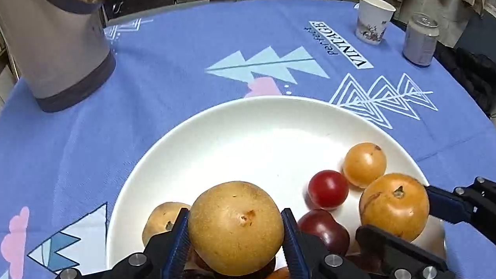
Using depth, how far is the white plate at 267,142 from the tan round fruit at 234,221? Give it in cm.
13.1 centimetres

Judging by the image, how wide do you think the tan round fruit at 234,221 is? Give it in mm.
41 millimetres

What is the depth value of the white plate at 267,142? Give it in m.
0.218 metres

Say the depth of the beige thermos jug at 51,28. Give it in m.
0.204 metres

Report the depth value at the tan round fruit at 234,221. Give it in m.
0.095 metres

